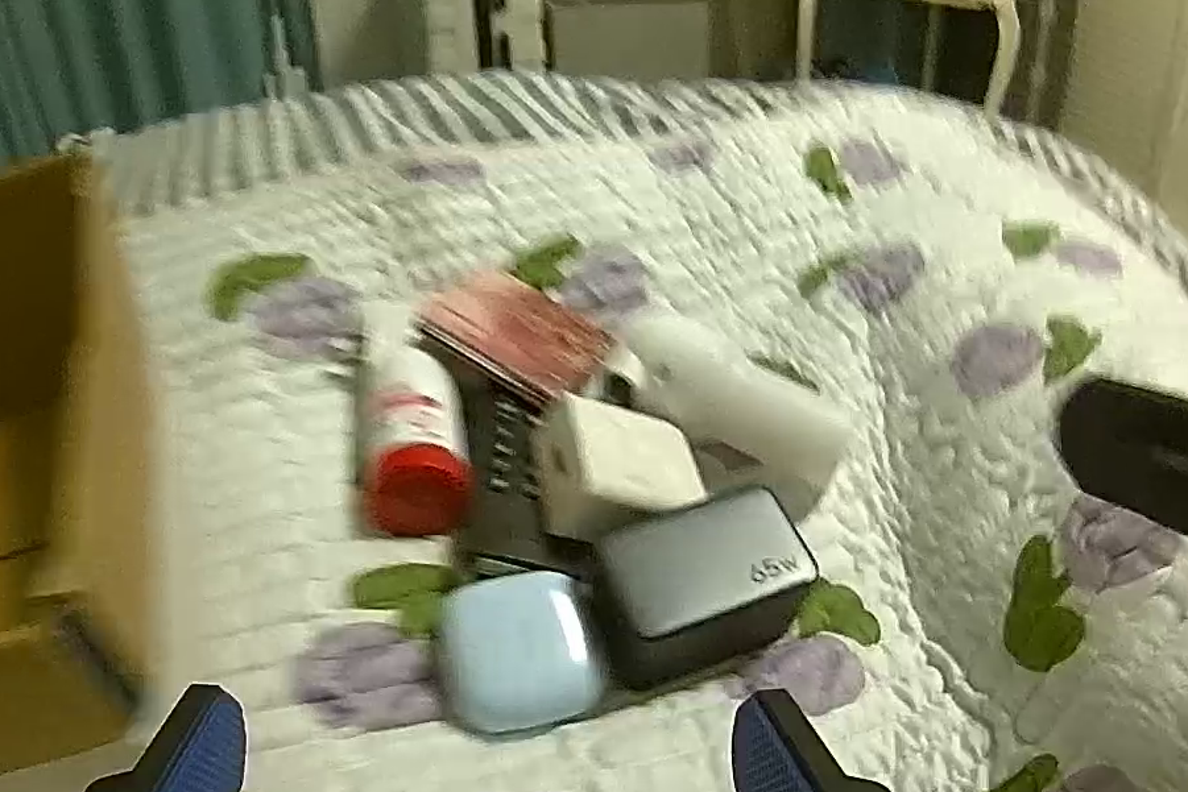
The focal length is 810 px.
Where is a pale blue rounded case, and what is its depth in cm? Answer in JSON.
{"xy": [518, 651], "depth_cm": 24.0}
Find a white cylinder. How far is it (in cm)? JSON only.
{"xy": [733, 401], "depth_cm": 29.3}
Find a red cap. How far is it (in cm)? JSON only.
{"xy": [418, 494], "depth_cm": 28.0}
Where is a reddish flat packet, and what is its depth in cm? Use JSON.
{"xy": [516, 341], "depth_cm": 32.8}
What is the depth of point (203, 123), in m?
0.502
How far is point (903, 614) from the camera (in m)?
0.256
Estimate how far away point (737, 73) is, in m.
2.021
